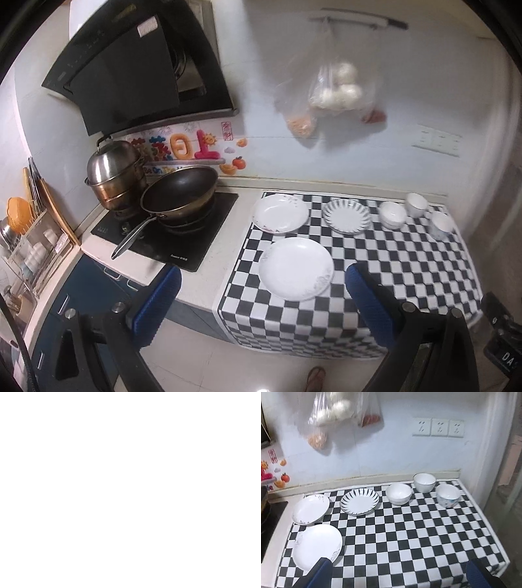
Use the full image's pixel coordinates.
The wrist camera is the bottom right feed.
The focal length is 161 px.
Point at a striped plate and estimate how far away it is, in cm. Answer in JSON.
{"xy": [360, 502], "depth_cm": 77.8}
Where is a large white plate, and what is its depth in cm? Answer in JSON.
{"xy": [317, 546], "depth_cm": 58.5}
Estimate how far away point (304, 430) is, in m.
0.57
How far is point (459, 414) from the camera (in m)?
0.63
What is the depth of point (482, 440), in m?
0.66
